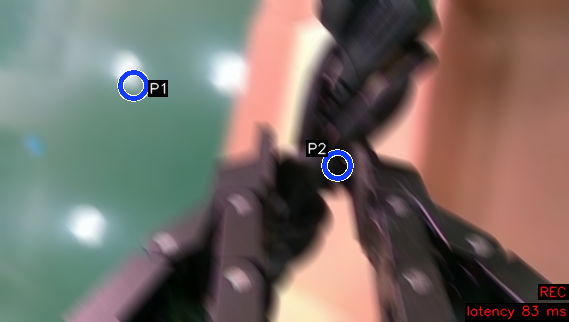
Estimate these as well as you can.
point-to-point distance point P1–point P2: 0.488 m
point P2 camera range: 0.159 m
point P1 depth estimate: 0.590 m
